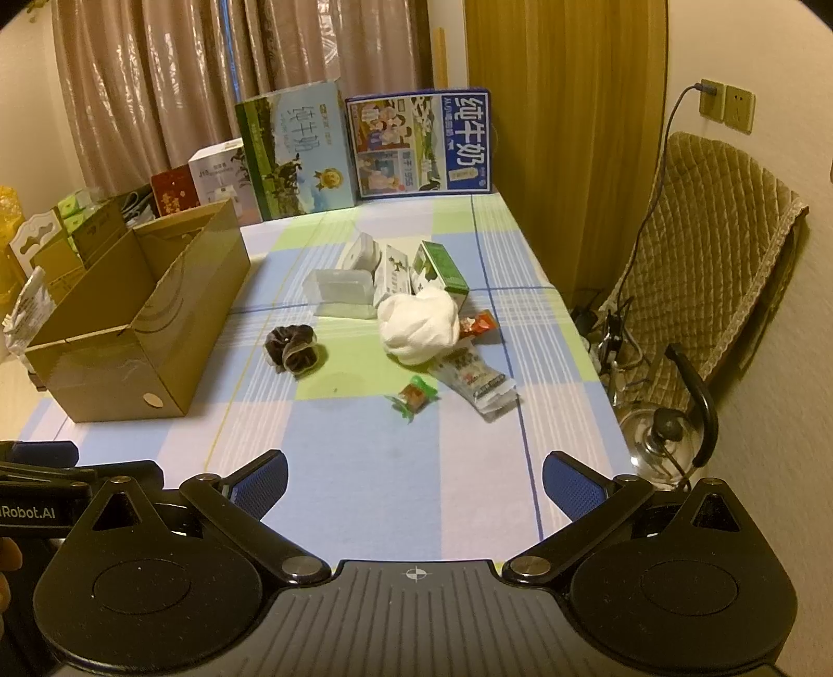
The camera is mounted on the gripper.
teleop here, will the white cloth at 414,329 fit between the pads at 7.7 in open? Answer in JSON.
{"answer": true}
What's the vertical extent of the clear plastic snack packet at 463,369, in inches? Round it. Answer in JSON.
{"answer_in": 1}
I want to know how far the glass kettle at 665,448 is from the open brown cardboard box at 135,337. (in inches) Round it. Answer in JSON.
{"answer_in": 24}
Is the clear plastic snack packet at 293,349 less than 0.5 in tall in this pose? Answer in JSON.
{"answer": false}
